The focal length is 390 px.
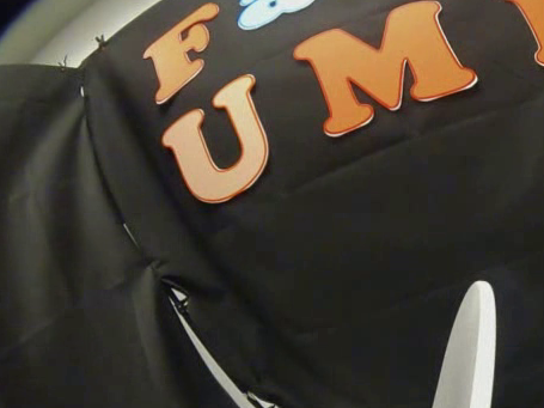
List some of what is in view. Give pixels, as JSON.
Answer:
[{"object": "white toilet lid", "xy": [466, 377]}]

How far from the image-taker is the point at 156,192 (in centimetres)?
136.1

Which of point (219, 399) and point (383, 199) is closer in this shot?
point (383, 199)

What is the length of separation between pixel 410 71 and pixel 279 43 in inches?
16.59

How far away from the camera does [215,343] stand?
1.441 metres

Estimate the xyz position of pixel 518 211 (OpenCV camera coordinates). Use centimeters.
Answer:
(65.7, 0.4, 89.0)

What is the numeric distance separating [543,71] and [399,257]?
75.0 centimetres

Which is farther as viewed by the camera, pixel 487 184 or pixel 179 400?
pixel 179 400

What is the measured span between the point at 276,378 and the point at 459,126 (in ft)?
4.054

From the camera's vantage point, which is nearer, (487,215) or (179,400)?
(487,215)

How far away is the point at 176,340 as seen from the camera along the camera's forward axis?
52.29 inches

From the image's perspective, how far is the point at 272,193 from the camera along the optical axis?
1.187m

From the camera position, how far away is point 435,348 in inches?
42.15

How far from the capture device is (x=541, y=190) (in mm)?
854

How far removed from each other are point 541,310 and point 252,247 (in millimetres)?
950

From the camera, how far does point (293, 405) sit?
1412mm

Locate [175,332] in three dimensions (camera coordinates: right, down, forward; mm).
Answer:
(-403, 483, 1344)

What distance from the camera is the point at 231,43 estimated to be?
1.169 meters
